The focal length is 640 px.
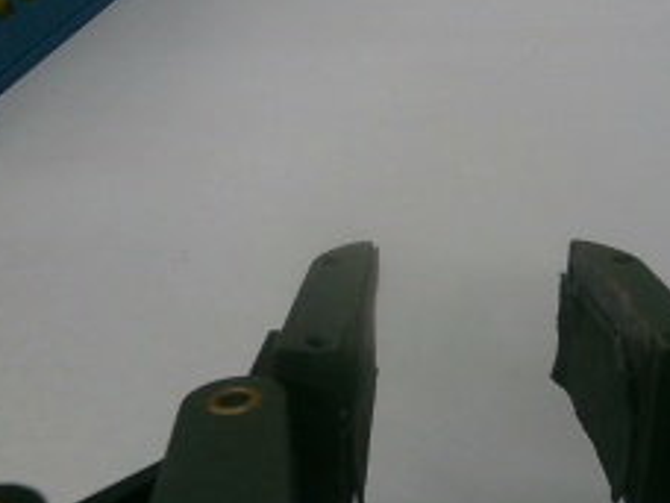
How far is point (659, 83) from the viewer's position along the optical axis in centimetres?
21.5

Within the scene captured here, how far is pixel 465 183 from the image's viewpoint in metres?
0.20

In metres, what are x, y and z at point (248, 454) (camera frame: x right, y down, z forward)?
(-0.008, 0.020, 0.063)

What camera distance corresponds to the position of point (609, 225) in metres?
0.18

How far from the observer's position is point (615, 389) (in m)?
0.08

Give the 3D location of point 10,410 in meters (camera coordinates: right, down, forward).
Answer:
(-0.088, 0.043, 0.186)

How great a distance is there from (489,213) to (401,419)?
0.07 m

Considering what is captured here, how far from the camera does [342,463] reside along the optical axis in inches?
3.02

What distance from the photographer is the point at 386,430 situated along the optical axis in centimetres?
15.1

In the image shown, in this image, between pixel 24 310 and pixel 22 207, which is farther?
pixel 22 207

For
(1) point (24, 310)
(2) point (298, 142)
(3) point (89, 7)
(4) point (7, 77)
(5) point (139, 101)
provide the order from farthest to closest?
(3) point (89, 7) → (4) point (7, 77) → (5) point (139, 101) → (2) point (298, 142) → (1) point (24, 310)

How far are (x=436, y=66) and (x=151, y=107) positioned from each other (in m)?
0.12

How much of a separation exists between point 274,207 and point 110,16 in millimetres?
210

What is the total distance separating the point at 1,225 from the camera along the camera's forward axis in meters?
0.25

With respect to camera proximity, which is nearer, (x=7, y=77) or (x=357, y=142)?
(x=357, y=142)

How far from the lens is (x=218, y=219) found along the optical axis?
8.70 inches

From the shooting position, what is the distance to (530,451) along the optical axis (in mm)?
138

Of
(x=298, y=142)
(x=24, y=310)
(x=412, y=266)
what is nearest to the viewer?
(x=412, y=266)

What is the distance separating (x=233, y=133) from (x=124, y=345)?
0.10m

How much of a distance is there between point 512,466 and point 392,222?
0.09 metres

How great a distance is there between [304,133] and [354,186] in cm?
4.0

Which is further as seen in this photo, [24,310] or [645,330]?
[24,310]

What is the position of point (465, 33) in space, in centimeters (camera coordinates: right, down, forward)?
(5.6, -9.3, 26.8)
